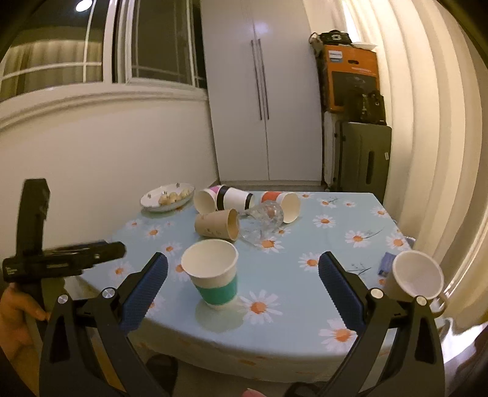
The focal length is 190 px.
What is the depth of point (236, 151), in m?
1.721
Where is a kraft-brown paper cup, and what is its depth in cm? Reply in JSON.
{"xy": [219, 223], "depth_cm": 38.2}
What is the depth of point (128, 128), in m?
0.784
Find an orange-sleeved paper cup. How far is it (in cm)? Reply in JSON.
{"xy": [288, 200], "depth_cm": 42.8}
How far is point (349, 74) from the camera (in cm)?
93.4
